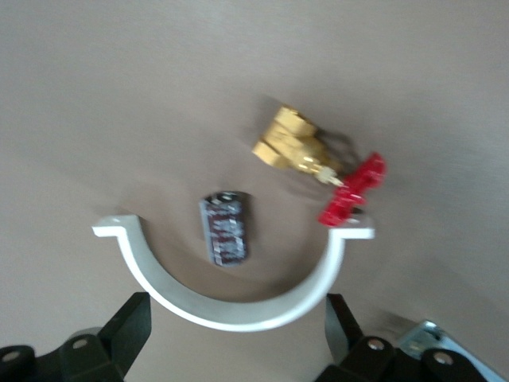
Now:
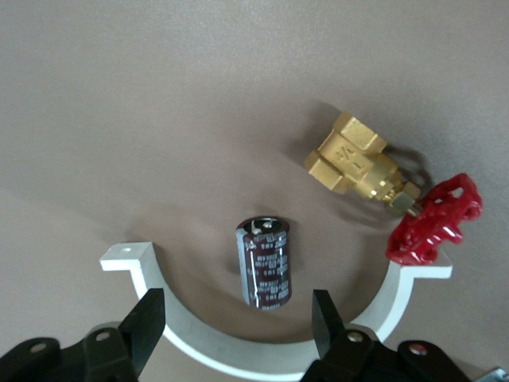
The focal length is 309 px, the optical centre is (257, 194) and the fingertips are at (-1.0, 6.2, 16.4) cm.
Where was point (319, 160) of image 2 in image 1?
[260, 142]
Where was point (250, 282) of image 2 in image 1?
[211, 243]
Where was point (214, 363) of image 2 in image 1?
[189, 316]
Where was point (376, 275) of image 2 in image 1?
[319, 240]
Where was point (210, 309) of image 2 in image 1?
[185, 271]
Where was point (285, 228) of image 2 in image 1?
[241, 200]
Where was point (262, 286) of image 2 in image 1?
[221, 246]
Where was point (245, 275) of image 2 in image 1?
[208, 238]
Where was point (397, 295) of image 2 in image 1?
[331, 254]
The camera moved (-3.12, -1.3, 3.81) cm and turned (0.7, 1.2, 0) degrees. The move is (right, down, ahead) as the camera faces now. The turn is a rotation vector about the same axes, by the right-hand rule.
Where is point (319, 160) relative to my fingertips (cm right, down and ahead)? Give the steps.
In image 1: (260, 142)
Lens distortion: small
With the camera's turn undone = (260, 142) rotated by (-0.7, -1.2, 0) degrees = (254, 146)
Disparity in x = 254 - 319 = -65 px
Pixels from centre = 254 - 257 = -3 px
Depth = (focal length * move right - pixels from centre * move ahead) / disparity = (309 * (-3.12) - (-3) * 3.81) / (-65) = (-964.08 - (-11.43)) / (-65) = -952.65 / (-65) = 14.7 cm
Right of the camera = (x - centre x) * depth / focal length = (319 - 257) * 14.7 / 309 = 2.9 cm
Down from the camera = (y - centre y) * depth / focal length = (160 - 194) * 14.7 / 309 = -1.6 cm
Offset = (right, down, depth) - fingertips = (2.9, -1.6, 14.7) - (-1.0, 6.2, 16.4) = (3.9, -7.8, -1.7) cm
Is that point where the fingertips would close? no
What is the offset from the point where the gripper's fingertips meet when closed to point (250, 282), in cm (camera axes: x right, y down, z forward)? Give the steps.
In image 1: (211, 243)
Lens distortion: small
With the camera's turn undone = (211, 243) rotated by (-0.7, -1.2, 0) degrees = (204, 247)
Disparity in x = 204 - 250 = -46 px
Pixels from centre = 204 - 257 = -53 px
Depth = (focal length * move right - pixels from centre * move ahead) / disparity = (309 * (-3.12) - (-53) * 3.81) / (-46) = (-964.08 - (-201.93)) / (-46) = -762.15 / (-46) = 16.6 cm
Right of the camera = (x - centre x) * depth / focal length = (250 - 257) * 16.6 / 309 = -0.4 cm
Down from the camera = (y - centre y) * depth / focal length = (282 - 194) * 16.6 / 309 = 4.7 cm
Offset = (right, down, depth) - fingertips = (-0.4, 4.7, 16.6) - (-1.0, 6.2, 16.4) = (0.6, -1.5, 0.2) cm
Is that point where the fingertips would close? maybe
